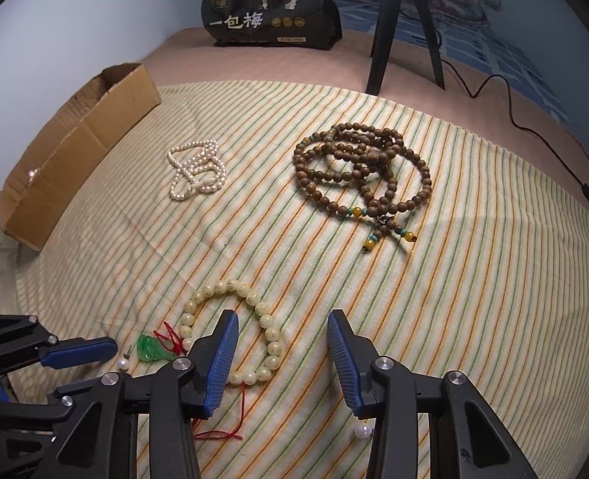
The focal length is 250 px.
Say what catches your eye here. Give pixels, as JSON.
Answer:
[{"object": "cream bead bracelet", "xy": [250, 299]}]

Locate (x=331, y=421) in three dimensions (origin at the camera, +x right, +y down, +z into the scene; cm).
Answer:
(2.0, 9.0, 10.0)

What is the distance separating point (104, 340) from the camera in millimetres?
119

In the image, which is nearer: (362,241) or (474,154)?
(362,241)

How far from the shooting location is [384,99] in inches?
7.97

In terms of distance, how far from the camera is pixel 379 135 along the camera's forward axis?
6.56 inches

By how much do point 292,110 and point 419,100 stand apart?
139mm

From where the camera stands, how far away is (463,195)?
14.9 cm

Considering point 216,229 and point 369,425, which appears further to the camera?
point 216,229

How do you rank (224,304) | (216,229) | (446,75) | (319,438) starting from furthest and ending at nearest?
(446,75), (216,229), (224,304), (319,438)

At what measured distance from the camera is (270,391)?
0.360 ft

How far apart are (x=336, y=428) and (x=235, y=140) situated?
21.3 centimetres

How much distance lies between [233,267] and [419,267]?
10.8 centimetres

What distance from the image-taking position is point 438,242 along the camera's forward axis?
136mm

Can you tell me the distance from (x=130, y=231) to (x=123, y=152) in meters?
0.117

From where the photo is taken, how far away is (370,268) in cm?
13.3

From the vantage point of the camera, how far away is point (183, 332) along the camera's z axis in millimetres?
125

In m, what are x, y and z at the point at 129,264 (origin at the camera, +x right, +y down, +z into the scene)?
(-0.117, 0.016, 0.150)
